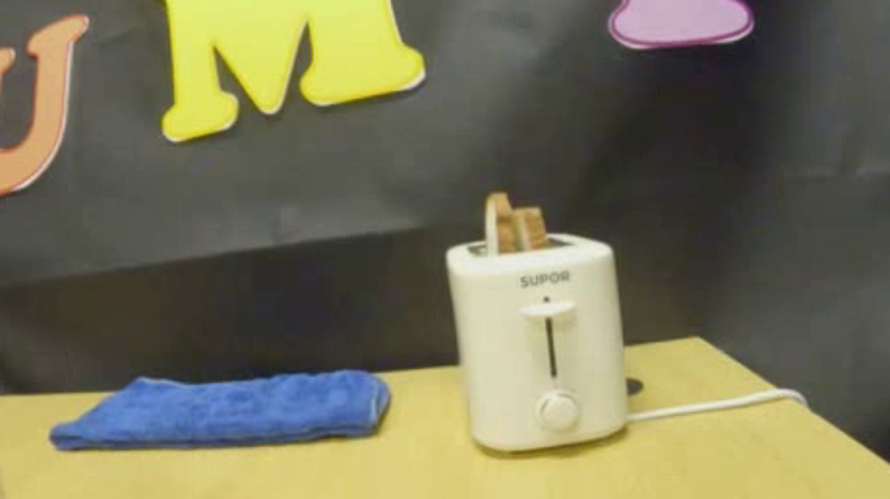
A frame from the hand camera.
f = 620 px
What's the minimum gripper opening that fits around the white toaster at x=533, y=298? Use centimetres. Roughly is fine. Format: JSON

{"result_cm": 12}

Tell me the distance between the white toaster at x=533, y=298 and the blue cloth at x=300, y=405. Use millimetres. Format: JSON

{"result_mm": 272}

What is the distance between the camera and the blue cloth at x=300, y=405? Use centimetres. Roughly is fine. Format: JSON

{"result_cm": 58}

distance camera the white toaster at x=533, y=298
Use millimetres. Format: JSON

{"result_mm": 426}

